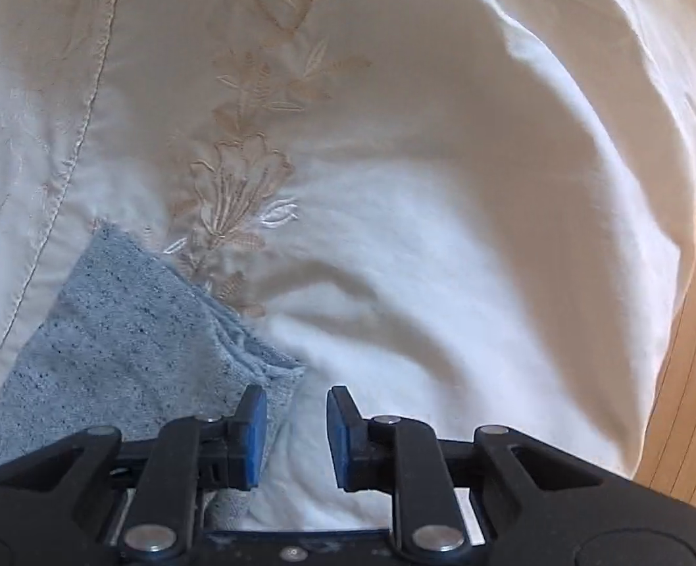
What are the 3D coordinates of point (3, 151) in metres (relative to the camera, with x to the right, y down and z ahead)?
(-0.234, -0.092, 0.269)

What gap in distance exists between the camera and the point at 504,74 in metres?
0.161

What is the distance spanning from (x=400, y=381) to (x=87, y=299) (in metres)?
0.148

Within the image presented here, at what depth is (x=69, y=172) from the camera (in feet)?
0.799

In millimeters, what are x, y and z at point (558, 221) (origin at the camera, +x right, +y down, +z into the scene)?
(80, -23, 174)

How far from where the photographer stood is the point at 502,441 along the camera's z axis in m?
0.087

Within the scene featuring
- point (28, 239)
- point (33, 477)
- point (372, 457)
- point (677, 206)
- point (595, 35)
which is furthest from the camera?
point (28, 239)

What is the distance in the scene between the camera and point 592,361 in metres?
0.182

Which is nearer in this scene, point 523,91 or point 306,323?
point 523,91

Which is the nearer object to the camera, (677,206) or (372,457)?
(372,457)

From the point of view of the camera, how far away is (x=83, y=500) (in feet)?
0.200

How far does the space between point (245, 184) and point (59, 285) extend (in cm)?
12.0

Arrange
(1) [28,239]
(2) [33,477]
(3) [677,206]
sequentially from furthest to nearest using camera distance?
(1) [28,239] > (3) [677,206] > (2) [33,477]

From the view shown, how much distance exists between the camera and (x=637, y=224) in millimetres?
171

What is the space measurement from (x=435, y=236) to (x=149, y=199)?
0.461ft

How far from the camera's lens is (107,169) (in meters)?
0.239

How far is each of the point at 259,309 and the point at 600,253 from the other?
0.449 feet

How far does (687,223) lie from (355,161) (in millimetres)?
166

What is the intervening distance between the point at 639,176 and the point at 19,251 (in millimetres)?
328

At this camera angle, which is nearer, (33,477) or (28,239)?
(33,477)

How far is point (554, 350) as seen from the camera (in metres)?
0.187

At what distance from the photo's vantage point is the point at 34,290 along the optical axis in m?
0.234

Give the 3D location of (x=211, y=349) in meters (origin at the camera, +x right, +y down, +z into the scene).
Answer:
(-0.053, 0.026, 0.187)
